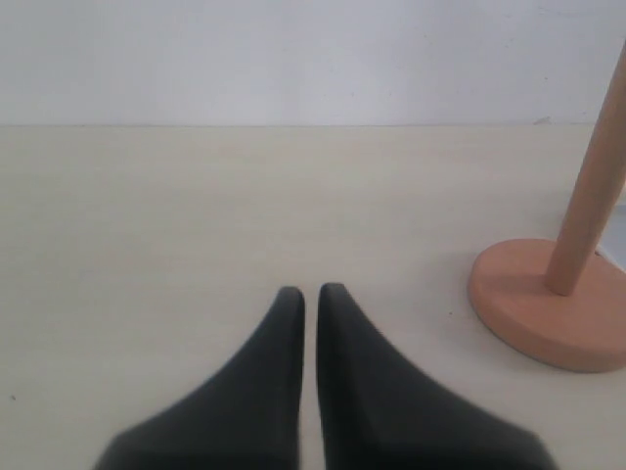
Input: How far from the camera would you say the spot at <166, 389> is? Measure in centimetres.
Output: 31.1 cm
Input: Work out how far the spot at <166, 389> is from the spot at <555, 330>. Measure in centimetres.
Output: 26.0 cm
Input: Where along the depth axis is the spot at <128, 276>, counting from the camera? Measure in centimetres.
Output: 40.3 cm
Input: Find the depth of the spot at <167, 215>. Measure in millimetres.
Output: 480 mm
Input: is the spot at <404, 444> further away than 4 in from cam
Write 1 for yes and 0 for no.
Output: 0
